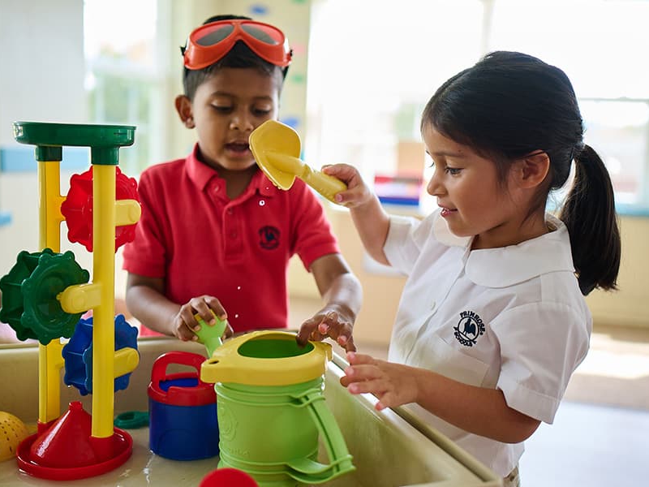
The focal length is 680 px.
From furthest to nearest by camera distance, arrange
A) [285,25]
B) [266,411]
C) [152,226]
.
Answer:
[285,25]
[152,226]
[266,411]

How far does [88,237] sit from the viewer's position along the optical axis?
638mm

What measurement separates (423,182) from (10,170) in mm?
1931

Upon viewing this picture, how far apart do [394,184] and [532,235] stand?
8.13 ft

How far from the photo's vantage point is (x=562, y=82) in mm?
797

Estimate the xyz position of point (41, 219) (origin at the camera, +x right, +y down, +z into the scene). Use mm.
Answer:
(-279, -24, 669)

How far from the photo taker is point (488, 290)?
2.65 ft

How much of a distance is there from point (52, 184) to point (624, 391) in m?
2.58

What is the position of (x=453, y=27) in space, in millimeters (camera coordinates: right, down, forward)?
(755, -1270, 4023)

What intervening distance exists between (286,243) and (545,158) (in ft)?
1.52

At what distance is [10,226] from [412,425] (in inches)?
74.3

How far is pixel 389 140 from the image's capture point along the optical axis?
4.20 meters

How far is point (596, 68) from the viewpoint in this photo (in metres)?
3.93

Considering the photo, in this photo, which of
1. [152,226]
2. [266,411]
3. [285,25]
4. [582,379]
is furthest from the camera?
[285,25]

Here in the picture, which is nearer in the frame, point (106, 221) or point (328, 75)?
point (106, 221)

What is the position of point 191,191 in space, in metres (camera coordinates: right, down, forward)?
(-0.22, -0.08, 1.11)

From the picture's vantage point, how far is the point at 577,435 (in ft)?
7.33

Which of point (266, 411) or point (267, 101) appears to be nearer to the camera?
point (266, 411)

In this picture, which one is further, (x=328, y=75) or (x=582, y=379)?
(x=328, y=75)

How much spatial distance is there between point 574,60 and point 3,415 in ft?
12.7

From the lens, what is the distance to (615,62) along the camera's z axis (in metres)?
3.93

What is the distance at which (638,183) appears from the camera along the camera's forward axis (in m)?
4.00

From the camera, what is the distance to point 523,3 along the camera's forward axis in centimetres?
395
